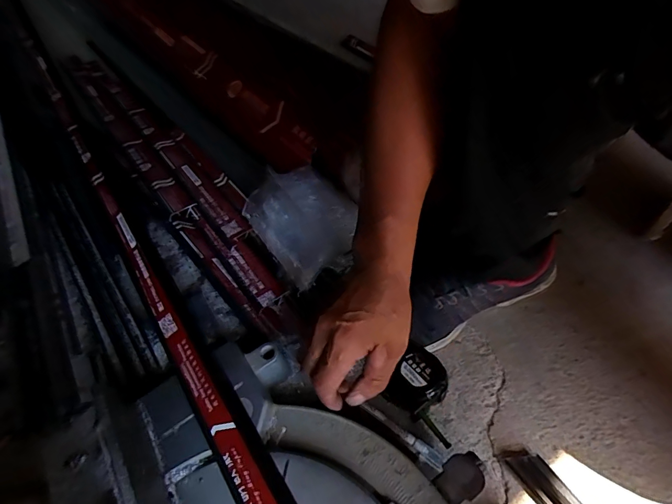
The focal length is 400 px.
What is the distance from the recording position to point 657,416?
453 mm

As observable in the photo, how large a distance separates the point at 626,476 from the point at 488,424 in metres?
0.14

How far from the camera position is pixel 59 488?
0.43 m

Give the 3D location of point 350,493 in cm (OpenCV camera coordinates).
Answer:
(1.2, 20.7, 33.8)

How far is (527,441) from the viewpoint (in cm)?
44.8

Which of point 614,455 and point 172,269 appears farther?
point 172,269

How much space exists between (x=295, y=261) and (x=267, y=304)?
67mm

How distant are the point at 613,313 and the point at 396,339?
0.36 meters

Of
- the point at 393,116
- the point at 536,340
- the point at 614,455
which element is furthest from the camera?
the point at 536,340

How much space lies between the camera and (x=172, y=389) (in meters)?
0.41

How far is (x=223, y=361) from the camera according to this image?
419 millimetres

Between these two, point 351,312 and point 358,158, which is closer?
point 351,312

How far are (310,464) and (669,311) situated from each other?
20.35 inches

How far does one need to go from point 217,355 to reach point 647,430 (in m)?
0.49

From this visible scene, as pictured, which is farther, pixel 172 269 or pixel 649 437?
pixel 172 269

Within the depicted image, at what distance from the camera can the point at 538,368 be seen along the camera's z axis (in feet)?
1.64

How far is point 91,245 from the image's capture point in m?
0.61

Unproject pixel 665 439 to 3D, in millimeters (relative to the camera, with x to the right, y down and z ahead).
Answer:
(365, 208, 439)

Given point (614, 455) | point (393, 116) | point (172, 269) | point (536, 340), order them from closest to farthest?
point (393, 116), point (614, 455), point (536, 340), point (172, 269)

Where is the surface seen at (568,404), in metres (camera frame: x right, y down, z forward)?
(0.275, 0.180, 0.469)

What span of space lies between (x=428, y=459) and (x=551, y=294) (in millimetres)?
285

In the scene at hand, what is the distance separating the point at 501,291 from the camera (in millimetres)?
485

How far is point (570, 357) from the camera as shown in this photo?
1.650 ft
